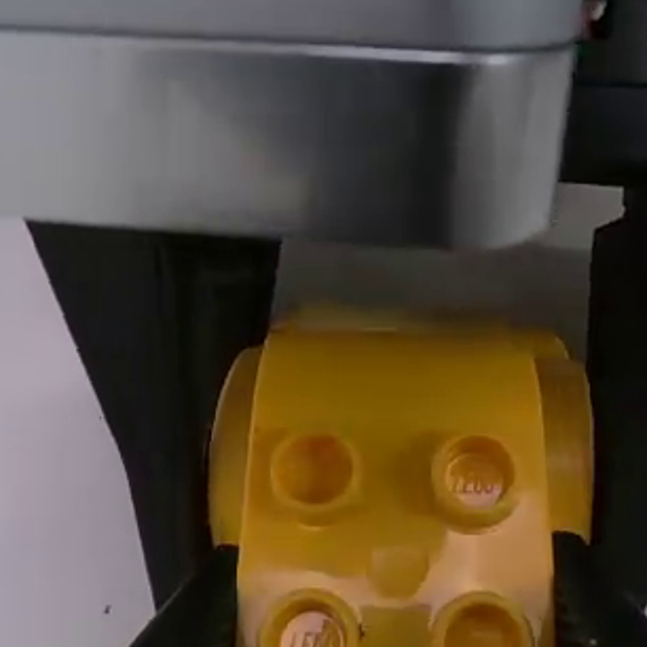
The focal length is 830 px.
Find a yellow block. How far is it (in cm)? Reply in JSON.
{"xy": [398, 470], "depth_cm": 8.6}
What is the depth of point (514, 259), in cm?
16.8
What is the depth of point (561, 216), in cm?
17.2
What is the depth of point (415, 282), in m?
0.165
